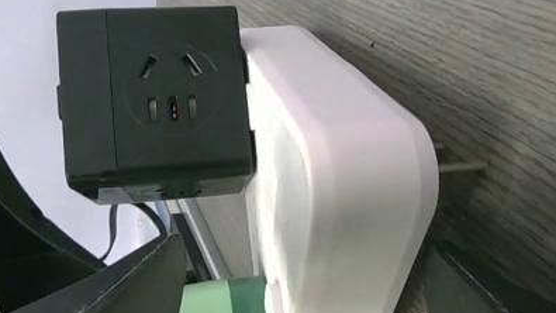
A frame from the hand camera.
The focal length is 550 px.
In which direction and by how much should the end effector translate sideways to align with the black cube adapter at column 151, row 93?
4.8 centimeters to the left
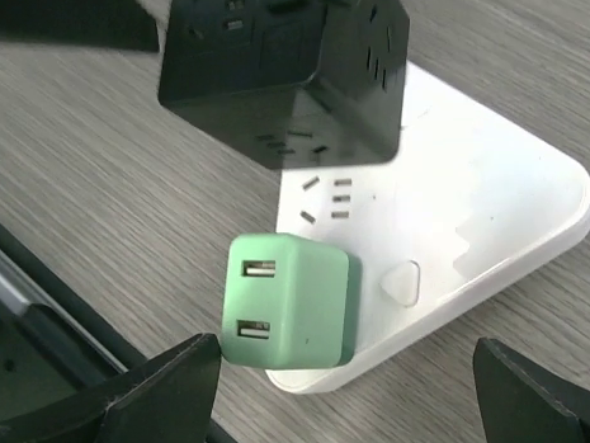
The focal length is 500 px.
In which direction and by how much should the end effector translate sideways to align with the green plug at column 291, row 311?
1.5 centimeters to the left
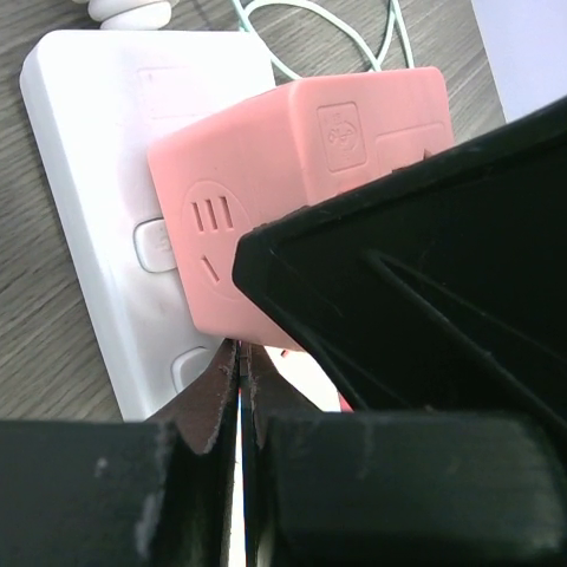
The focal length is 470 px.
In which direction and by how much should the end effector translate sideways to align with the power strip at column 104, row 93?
3.7 centimeters to the left
